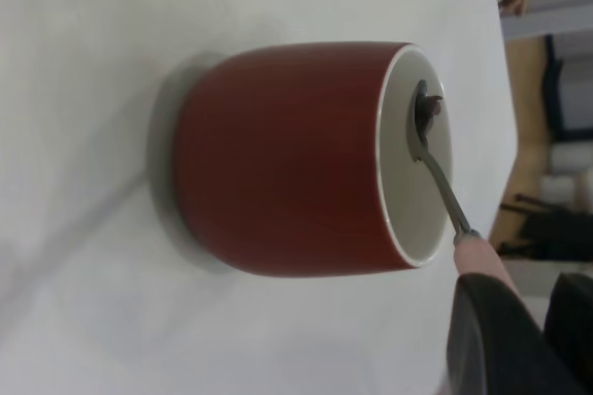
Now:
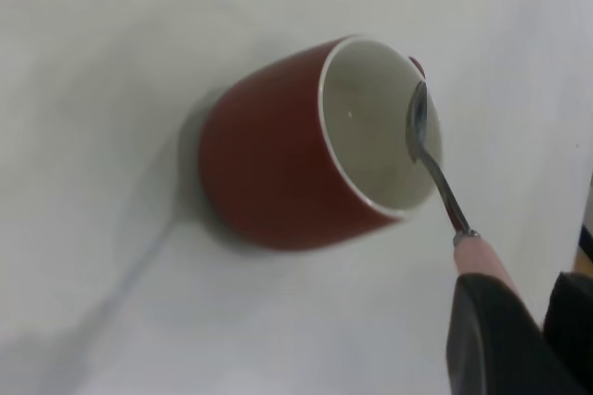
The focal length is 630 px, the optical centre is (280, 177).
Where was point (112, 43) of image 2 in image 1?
out of view
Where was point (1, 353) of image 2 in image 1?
out of view
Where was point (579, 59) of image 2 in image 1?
[485, 166]
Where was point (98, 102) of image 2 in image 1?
[82, 11]
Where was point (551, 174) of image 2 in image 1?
[446, 266]
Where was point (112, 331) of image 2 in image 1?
[12, 308]
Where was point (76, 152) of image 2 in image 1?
[39, 59]
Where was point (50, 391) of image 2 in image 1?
out of view
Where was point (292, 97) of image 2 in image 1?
[339, 87]
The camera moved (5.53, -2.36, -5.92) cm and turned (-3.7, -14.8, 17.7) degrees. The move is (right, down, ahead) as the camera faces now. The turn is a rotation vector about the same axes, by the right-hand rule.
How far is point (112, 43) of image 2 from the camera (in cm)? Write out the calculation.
Match in image 1: out of view, so can't triangulate
Depth: about 30.3 cm
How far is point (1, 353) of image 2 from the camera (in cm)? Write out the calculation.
Match in image 1: out of view, so can't triangulate
Depth: about 24.2 cm
